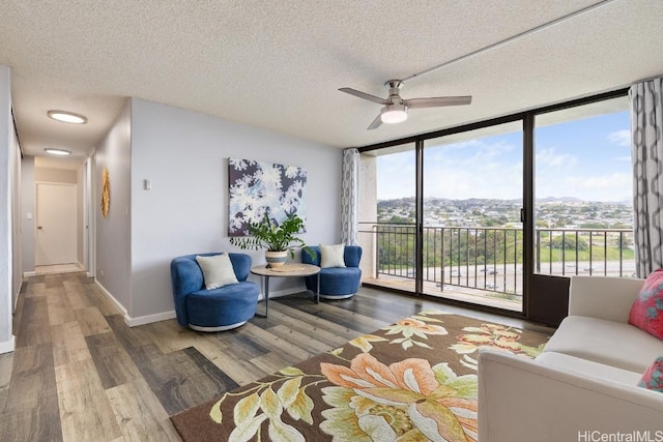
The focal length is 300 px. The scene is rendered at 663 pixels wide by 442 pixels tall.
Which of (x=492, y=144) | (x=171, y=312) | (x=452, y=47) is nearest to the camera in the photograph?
(x=452, y=47)

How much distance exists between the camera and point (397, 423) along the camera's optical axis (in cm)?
165

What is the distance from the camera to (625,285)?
208 centimetres

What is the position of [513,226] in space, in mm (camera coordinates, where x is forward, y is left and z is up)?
(4309, -2623, -75)

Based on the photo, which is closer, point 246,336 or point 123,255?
point 246,336

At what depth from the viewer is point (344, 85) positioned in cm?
282

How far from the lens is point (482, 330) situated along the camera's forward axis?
3102 millimetres

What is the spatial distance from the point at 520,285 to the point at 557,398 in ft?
13.5

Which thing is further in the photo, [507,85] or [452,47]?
[507,85]

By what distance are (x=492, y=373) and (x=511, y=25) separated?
2.12 metres

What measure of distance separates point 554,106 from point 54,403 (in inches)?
197

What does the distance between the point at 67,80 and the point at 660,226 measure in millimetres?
5469

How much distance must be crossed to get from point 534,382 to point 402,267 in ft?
15.6

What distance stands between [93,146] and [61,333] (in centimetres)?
371

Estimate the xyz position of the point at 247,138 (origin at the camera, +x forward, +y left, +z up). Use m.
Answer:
(4.11, 1.16, 1.14)

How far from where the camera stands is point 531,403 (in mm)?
904

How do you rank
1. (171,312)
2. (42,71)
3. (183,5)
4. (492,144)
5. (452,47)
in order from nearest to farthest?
(183,5) < (452,47) < (42,71) < (171,312) < (492,144)

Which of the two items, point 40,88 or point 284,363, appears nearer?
point 284,363

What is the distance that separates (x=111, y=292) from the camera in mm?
4145

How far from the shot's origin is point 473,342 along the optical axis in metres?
2.80

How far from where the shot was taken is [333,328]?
10.3ft

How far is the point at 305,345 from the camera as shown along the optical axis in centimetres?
271

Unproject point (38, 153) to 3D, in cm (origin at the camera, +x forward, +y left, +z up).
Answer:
(574, 562, 129)
